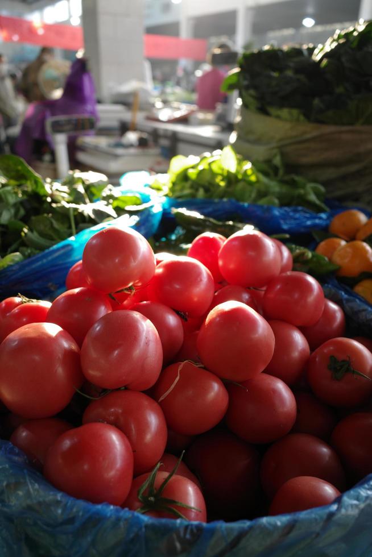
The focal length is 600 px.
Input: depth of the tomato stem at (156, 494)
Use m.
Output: Approx. 0.455 m
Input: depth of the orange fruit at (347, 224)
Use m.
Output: Approx. 0.884 m
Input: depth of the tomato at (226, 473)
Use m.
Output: Approx. 0.517 m
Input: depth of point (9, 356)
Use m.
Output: Approx. 0.491 m
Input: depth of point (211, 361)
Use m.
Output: Approx. 0.519 m
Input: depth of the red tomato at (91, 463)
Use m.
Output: Approx. 0.452 m
